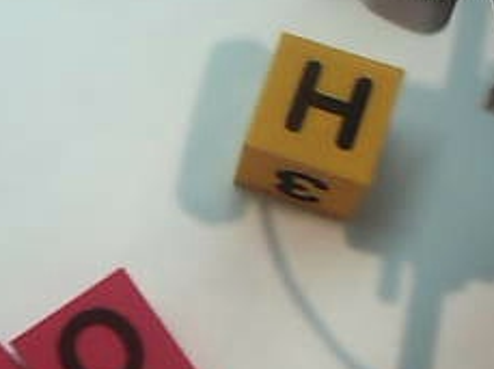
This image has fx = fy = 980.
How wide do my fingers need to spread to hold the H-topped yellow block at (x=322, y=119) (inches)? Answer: 2.0 inches
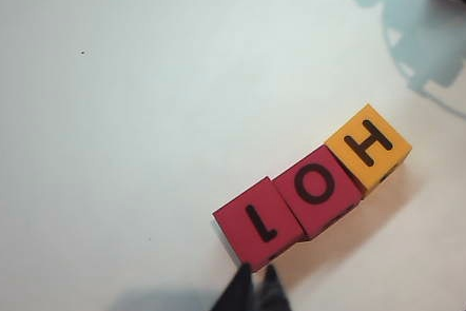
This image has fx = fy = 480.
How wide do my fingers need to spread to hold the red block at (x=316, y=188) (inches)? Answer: 2.0 inches
